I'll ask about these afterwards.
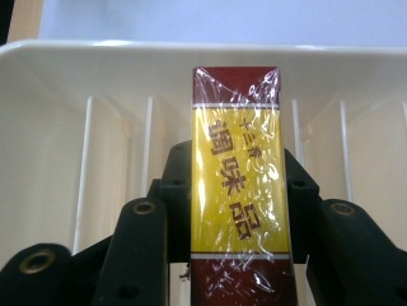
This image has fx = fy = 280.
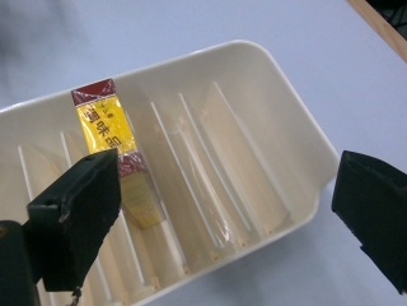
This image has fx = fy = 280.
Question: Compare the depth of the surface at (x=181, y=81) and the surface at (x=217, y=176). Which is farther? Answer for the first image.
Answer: The surface at (x=181, y=81) sits farther back.

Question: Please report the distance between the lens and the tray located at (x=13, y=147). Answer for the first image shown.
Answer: I'd say 12.5 centimeters.

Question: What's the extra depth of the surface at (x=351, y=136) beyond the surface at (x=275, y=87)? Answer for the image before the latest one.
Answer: The gap is 10.8 centimeters.

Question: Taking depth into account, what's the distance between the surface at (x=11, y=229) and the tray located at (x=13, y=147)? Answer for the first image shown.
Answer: Roughly 3.8 centimeters in a straight line.

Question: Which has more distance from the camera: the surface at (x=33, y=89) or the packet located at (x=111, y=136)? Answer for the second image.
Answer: The surface at (x=33, y=89) is more distant.

